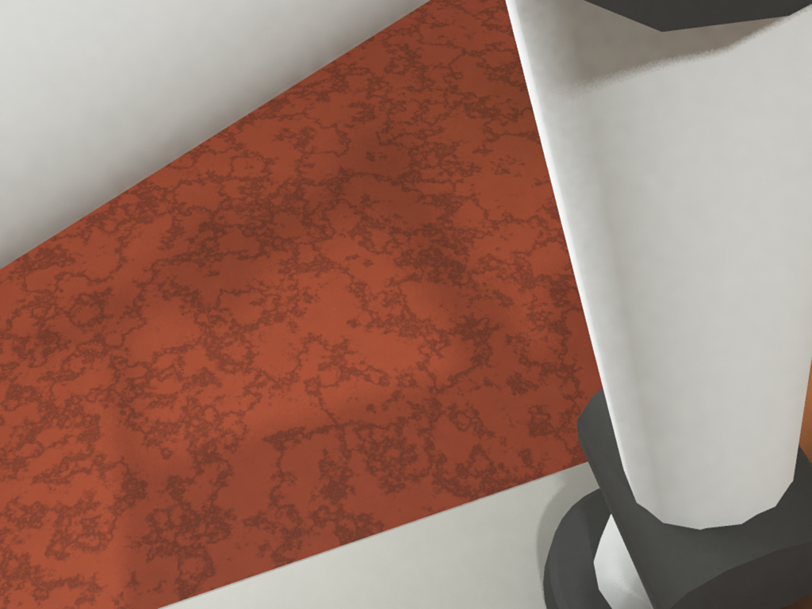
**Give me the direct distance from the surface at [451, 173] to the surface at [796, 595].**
~141.5 cm

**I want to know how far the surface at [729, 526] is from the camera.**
~32.6 cm

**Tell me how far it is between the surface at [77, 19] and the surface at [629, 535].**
~32.4 cm

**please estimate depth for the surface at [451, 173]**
~172.1 cm

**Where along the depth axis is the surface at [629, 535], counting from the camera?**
~36.6 cm

